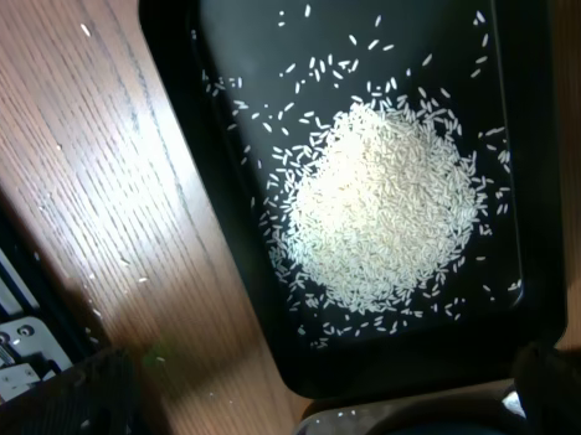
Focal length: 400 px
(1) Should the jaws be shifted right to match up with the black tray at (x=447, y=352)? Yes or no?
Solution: Yes.
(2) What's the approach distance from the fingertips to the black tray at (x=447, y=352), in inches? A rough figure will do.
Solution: 6 in.
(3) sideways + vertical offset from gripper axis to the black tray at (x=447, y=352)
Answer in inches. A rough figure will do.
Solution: Right 4 in, down 6 in.
